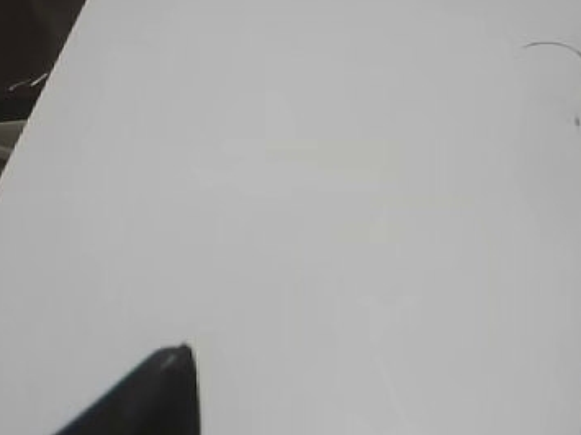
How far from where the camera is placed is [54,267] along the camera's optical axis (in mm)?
450

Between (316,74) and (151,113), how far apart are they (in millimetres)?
109

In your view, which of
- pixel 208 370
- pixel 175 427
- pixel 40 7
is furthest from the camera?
pixel 40 7

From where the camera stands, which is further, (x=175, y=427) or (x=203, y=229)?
(x=203, y=229)

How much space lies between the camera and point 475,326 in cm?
38.3

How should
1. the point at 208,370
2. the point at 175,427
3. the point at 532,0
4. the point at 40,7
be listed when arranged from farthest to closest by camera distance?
the point at 40,7 → the point at 532,0 → the point at 208,370 → the point at 175,427

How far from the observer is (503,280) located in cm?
39.8

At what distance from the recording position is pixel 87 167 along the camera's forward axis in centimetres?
49.8

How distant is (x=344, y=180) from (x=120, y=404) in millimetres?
365

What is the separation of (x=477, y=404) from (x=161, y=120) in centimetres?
27.3

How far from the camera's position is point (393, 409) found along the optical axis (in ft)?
1.19

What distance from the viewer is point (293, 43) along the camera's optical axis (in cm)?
55.2

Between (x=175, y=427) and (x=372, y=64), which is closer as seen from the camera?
(x=175, y=427)

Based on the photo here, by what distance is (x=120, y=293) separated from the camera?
43.1 centimetres

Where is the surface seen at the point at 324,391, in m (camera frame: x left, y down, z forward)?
(-0.016, 0.080, 0.373)

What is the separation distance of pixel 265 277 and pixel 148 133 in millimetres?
143

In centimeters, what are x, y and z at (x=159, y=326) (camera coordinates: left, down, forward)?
(6.5, 5.4, 41.3)

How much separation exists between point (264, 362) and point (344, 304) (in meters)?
0.05

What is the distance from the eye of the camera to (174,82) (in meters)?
0.54

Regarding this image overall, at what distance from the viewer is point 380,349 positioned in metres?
0.38

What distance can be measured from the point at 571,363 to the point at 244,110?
257 millimetres

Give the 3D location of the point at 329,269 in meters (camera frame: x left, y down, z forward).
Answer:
(-0.021, 0.027, 0.420)
